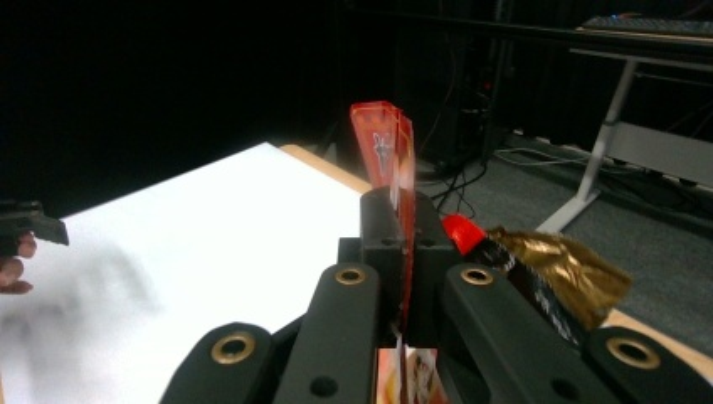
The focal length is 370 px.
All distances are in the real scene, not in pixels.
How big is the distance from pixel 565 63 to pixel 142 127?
1935 mm

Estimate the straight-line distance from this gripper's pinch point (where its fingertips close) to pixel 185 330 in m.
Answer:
0.393

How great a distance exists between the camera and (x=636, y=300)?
1208mm

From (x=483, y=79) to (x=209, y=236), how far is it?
174.6 centimetres

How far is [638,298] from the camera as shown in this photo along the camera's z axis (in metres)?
1.216

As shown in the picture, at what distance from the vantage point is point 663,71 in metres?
1.303

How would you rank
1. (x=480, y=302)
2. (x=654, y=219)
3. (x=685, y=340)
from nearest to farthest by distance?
1. (x=480, y=302)
2. (x=685, y=340)
3. (x=654, y=219)

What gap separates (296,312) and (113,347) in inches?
7.99

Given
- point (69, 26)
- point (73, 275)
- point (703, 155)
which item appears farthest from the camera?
point (703, 155)

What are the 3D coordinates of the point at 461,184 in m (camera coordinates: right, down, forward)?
(0.527, -0.085, 1.821)

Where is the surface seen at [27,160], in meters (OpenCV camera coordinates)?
(-0.909, -0.112, 1.006)

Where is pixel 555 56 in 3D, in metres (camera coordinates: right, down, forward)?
(1.023, -0.741, 1.857)

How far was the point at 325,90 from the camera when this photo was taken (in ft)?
5.647

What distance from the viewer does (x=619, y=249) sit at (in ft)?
4.596

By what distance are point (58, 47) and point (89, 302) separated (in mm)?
857

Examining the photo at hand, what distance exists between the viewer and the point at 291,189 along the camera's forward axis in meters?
0.657

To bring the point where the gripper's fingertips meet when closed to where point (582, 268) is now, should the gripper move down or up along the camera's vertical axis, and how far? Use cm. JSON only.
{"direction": "down", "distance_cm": 3.9}

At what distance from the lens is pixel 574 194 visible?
170.7 centimetres

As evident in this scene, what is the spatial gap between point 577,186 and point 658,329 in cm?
81.0

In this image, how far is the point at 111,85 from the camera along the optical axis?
1075 mm

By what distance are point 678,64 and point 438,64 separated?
0.850 m

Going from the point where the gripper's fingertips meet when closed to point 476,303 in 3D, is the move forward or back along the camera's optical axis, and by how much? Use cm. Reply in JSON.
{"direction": "back", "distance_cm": 4.9}

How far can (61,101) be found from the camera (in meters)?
1.007

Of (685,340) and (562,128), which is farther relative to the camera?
(562,128)

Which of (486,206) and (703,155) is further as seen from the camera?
(486,206)

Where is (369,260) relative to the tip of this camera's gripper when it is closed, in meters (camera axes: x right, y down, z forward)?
(-0.006, 0.006, -0.034)

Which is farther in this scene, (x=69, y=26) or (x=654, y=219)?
(x=654, y=219)
